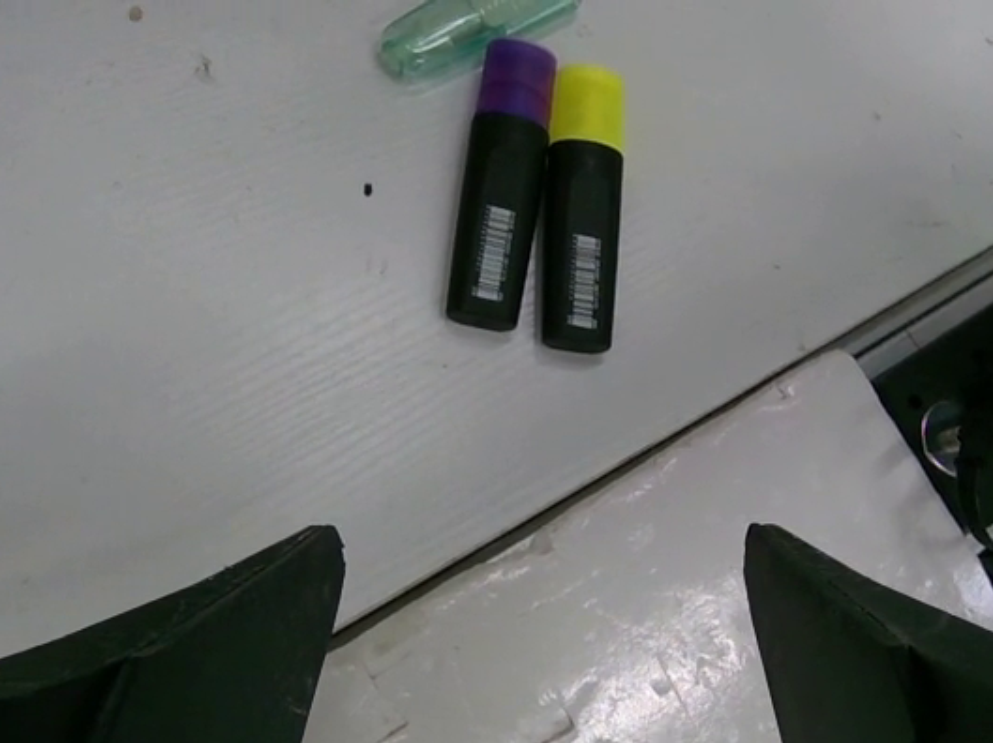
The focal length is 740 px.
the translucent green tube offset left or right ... 37 mm left
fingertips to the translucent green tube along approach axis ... 195 mm
